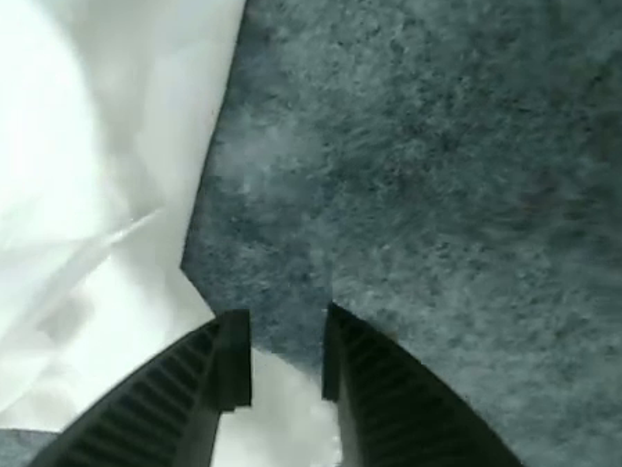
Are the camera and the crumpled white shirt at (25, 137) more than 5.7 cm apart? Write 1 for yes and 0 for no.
1
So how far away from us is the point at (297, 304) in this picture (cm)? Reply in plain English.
The z-distance from the camera to the point at (297, 304) is 16.7 cm.
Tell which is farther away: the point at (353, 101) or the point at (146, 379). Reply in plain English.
Of the point at (353, 101) and the point at (146, 379), the more remote from the camera is the point at (353, 101).
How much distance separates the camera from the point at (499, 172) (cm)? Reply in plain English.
The z-distance from the camera to the point at (499, 172) is 15.7 cm.
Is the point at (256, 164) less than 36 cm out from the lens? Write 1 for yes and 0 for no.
1
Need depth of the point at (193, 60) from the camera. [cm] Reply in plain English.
The distance from the camera to the point at (193, 60) comes out to 14.1 cm.
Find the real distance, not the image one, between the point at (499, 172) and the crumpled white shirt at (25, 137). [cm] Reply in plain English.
In the real scene, the point at (499, 172) and the crumpled white shirt at (25, 137) are separated by 11.0 cm, point to point.
